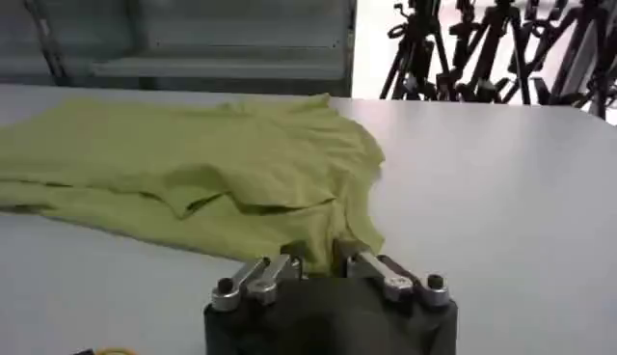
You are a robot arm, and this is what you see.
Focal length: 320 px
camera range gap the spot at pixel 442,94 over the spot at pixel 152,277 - 935mm.
